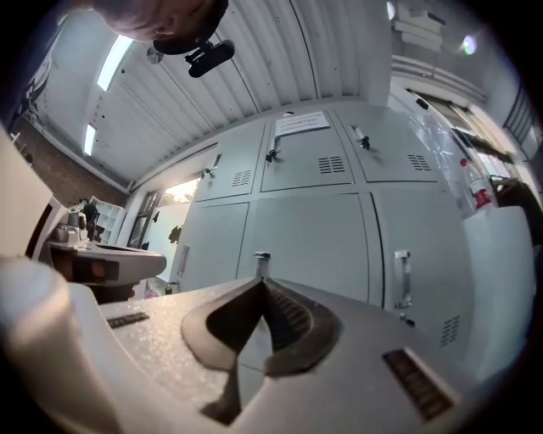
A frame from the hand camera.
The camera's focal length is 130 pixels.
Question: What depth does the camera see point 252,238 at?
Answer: 32.0 centimetres

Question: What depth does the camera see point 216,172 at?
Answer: 50.9 centimetres

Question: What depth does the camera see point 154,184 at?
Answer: 250.6 centimetres

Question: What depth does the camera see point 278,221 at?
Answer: 31.2 centimetres

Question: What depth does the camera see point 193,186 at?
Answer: 204.2 centimetres

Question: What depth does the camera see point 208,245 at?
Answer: 36.5 centimetres

